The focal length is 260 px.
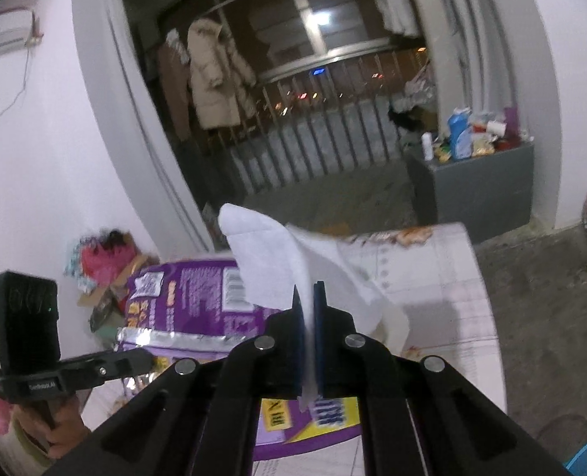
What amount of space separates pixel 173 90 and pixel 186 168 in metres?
0.646

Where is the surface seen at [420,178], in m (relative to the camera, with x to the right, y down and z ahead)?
(0.530, -0.249, 0.962)

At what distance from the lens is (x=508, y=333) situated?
1.835ft

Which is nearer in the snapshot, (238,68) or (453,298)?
(453,298)

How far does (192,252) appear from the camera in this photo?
5.156ft

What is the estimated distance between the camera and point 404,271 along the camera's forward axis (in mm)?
352

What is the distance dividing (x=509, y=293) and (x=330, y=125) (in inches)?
78.38

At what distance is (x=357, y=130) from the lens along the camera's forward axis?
6.973ft

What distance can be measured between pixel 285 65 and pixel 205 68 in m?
0.892

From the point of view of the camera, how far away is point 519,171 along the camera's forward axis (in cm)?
72.5

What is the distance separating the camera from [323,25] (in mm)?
1718

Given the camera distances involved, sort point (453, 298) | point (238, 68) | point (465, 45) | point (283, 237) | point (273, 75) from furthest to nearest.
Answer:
point (273, 75) → point (238, 68) → point (465, 45) → point (453, 298) → point (283, 237)

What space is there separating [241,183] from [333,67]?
1.504 metres

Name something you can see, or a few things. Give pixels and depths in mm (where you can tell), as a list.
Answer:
- thin white tissue sheet (276,263)
- grey cabinet (480,188): 794 mm
- metal balcony railing (330,138): 2222 mm

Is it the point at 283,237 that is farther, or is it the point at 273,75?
the point at 273,75

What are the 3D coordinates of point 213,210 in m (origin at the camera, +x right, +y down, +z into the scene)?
(-0.640, -0.214, 1.971)

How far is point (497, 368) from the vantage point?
0.181m

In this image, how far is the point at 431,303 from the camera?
290mm
